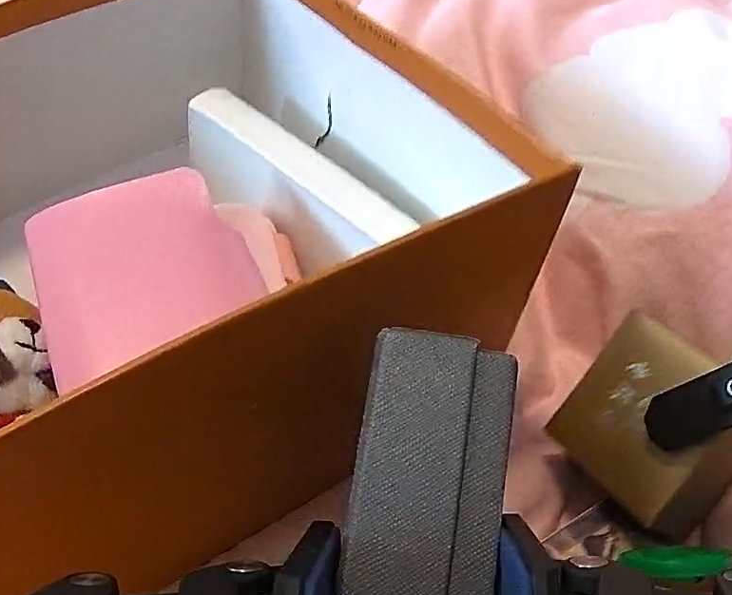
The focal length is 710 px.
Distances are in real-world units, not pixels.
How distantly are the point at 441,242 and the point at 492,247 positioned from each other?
2.7 centimetres

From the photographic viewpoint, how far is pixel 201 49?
1.130 ft

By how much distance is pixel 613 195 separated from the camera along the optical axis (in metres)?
0.297

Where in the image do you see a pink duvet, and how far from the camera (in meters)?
(702, 64), 0.301 meters

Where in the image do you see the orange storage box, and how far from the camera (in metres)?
[225, 424], 0.182 metres

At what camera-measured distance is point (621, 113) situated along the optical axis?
1.014 ft

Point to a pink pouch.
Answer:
(130, 282)

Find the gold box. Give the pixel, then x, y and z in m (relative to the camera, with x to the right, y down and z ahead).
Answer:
(636, 438), at (0.093, 0.048, 0.228)

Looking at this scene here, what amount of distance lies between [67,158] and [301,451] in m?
0.214

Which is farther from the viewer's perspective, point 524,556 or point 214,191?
point 214,191

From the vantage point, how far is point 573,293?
1.004 ft

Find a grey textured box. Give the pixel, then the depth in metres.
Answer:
(426, 491), 0.130 metres

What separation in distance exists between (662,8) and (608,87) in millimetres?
76

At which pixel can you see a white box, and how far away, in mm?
(293, 177), 280 mm

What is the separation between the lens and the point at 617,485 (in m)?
0.230

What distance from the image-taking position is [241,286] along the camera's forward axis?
0.247 metres

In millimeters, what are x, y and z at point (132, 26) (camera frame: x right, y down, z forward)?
(-113, -131, 311)

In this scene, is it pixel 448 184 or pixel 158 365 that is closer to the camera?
pixel 158 365

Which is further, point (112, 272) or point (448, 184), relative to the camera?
point (448, 184)

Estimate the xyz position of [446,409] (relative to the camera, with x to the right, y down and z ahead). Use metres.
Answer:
(0.015, 0.021, 0.135)

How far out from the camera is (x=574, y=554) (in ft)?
0.731

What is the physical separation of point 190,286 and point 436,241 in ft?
0.313

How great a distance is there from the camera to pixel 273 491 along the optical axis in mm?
226
